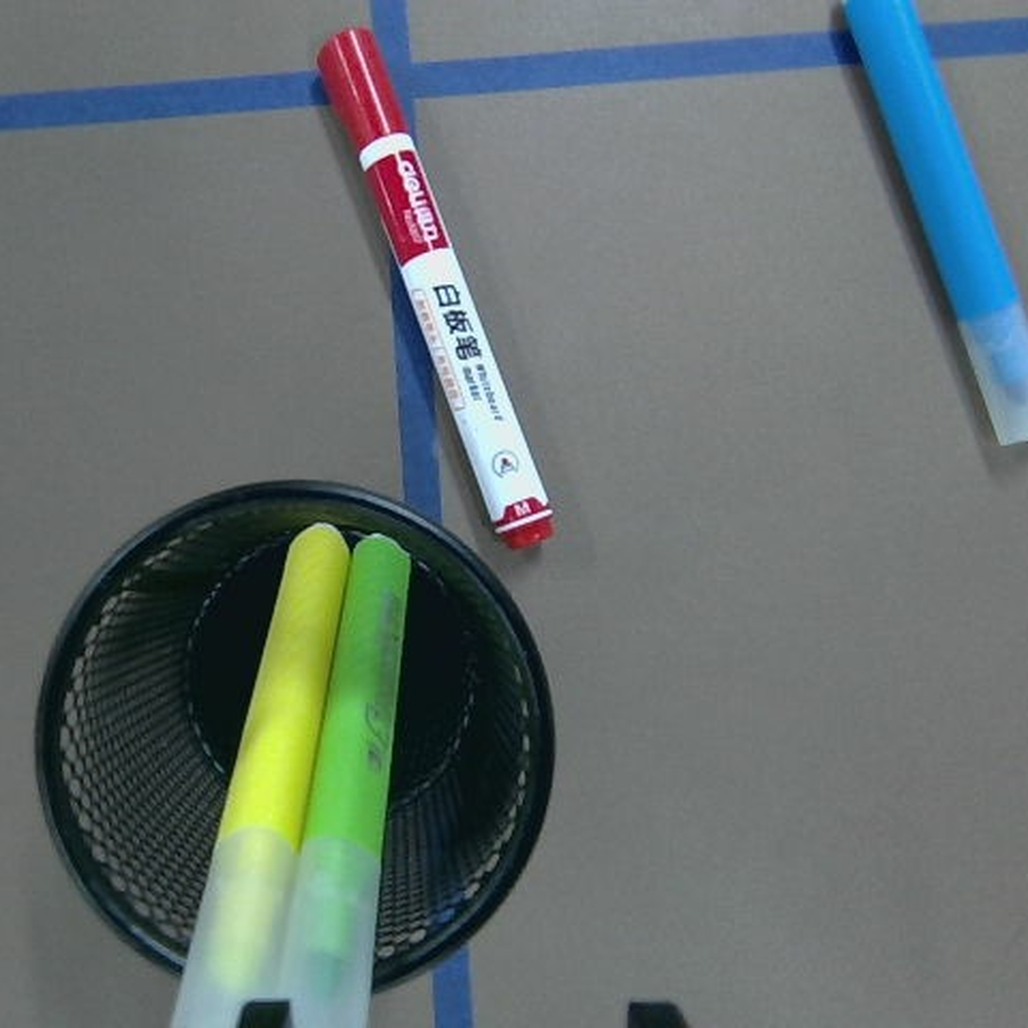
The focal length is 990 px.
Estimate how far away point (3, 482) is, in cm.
27.0
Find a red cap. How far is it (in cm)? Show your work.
Position in the image: (354, 69)
Endpoints: (331, 98), (389, 76)
Size in the image = √((389 − 331)² + (98 − 76)²) = 62 px
Real size ≈ 1.6 cm
Depth = focal length × real size / size in the image = 990 × 1.6 / 62 = 25.5 cm
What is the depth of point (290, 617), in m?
0.195
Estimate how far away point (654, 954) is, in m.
0.261
